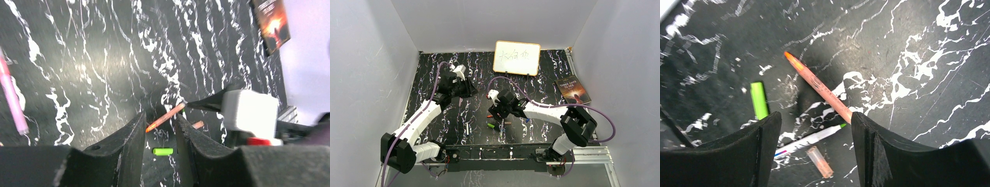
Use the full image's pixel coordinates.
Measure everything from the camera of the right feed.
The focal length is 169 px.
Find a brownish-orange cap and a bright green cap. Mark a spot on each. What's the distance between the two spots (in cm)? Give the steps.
Brownish-orange cap: pixel (819, 161), depth ≈ 19.9 cm
Bright green cap: pixel (759, 100), depth ≈ 18.4 cm
Gap in the image plane ≈ 9.8 cm
Depth gap = 19.9 - 18.4 = 1.5 cm
Total distance = sqrt(gap in the image plane^2 + depth gap^2) = sqrt(9.8^2 + 1.5^2) = 9.9 cm
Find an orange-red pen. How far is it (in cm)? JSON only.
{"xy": [815, 83], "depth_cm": 17.7}
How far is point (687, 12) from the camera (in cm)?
17.7
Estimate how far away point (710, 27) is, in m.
0.179
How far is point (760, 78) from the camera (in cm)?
18.8
